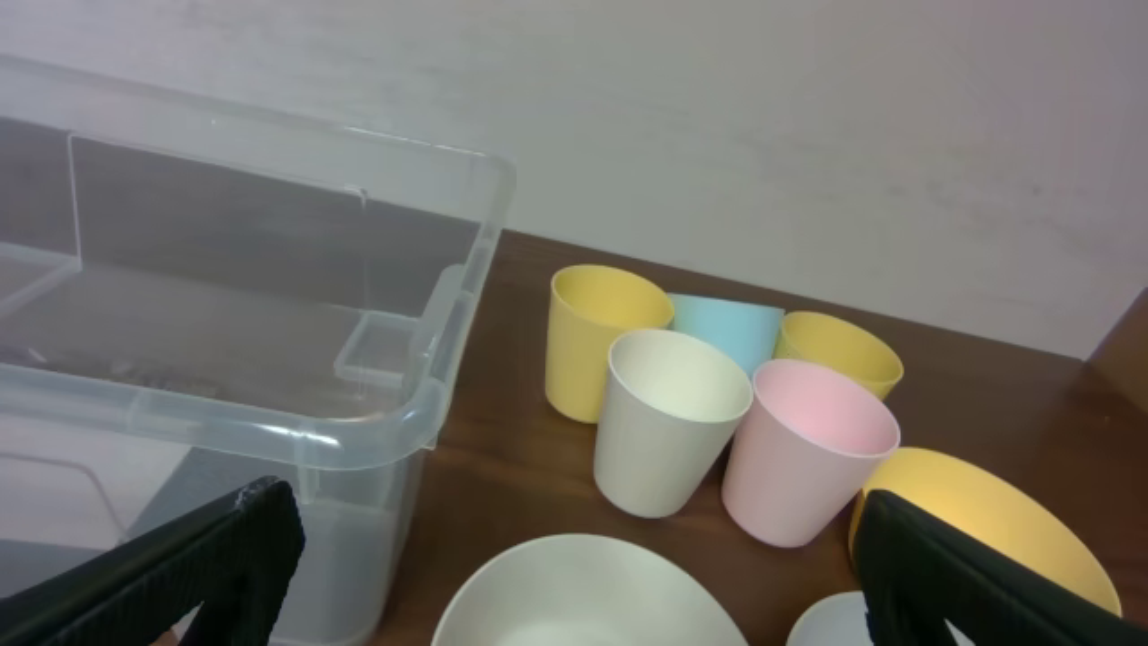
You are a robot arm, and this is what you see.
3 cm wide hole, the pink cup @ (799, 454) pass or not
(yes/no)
No
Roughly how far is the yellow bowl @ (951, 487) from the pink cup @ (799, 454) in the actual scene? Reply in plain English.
Close to 13.7 cm.
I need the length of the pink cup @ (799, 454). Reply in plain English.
9.9 cm end to end.
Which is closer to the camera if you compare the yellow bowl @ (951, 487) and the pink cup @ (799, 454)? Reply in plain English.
That's the pink cup.
